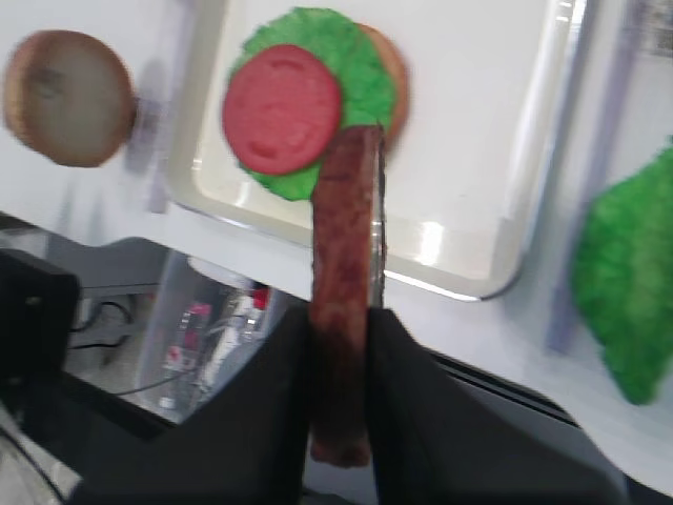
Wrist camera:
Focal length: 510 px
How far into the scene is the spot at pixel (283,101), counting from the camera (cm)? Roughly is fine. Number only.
33
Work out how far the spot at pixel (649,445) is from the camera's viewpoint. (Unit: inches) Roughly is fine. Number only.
11
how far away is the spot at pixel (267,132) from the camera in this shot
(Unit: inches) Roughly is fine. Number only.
13
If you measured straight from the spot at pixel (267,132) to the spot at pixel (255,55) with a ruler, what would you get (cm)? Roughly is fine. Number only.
6
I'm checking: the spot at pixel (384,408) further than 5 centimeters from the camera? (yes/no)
Yes.
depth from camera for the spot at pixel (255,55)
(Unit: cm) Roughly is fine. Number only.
34
